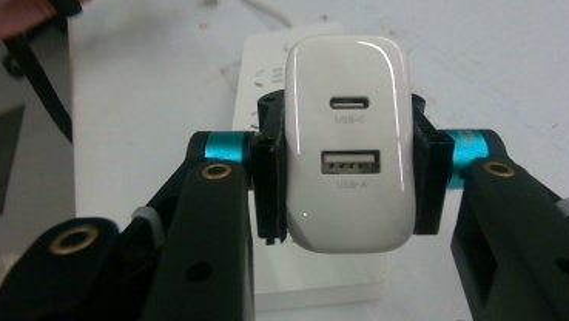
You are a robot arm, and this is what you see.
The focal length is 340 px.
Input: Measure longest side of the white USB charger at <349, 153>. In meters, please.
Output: It's 0.061 meters long.
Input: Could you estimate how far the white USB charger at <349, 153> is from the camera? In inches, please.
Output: 3.6 inches or so.
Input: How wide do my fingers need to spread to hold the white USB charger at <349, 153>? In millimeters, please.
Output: Approximately 34 millimeters.
